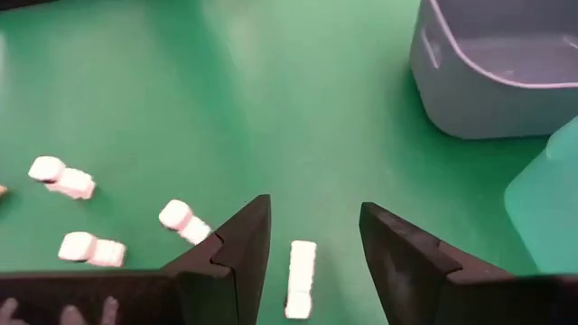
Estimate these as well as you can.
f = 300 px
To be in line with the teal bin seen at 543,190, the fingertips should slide 0.111 m right.
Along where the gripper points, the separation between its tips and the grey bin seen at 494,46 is 0.140 m.
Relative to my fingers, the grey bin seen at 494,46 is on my right.
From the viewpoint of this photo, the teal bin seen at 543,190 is 0.140 m away.
